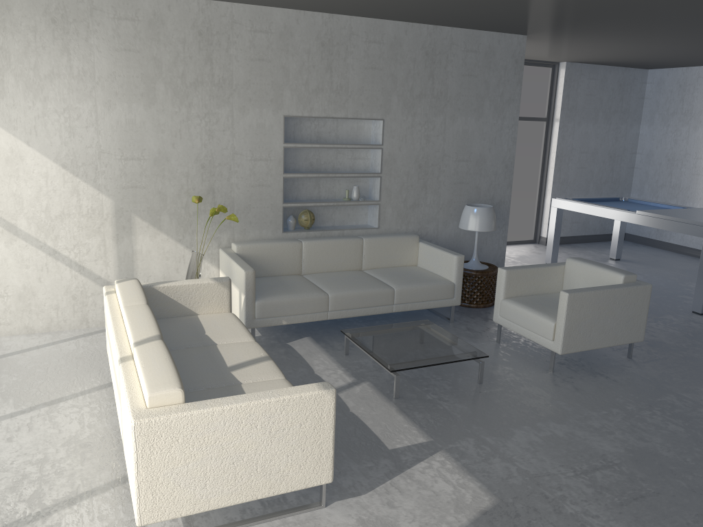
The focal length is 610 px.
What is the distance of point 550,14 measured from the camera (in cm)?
468

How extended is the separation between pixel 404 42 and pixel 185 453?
4.17m

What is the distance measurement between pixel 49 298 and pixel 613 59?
6.91 meters

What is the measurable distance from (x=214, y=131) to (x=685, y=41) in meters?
4.53

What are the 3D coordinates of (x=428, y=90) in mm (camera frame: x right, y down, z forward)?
(694, -1566, 5521)

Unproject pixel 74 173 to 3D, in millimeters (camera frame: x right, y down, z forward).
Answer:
(-2036, -659, 4476)

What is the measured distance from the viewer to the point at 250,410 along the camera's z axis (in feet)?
7.76

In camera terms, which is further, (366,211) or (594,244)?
(594,244)

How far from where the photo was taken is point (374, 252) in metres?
5.40

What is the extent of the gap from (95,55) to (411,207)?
115 inches

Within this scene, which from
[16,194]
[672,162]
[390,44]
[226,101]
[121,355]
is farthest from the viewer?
[672,162]

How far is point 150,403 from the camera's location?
7.49ft

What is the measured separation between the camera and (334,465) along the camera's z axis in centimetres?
301

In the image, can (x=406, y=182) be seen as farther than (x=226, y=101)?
Yes

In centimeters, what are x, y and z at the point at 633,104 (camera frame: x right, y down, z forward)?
(406, -229, 877)

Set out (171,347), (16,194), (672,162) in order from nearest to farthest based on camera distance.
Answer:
(171,347), (16,194), (672,162)

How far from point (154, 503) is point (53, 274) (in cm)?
285

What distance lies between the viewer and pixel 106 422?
3.35 metres

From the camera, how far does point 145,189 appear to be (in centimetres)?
470

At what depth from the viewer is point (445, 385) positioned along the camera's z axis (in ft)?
13.0

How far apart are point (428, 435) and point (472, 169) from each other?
3.27 metres

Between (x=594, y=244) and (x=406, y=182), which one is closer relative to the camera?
(x=406, y=182)

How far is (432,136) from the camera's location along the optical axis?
5649mm
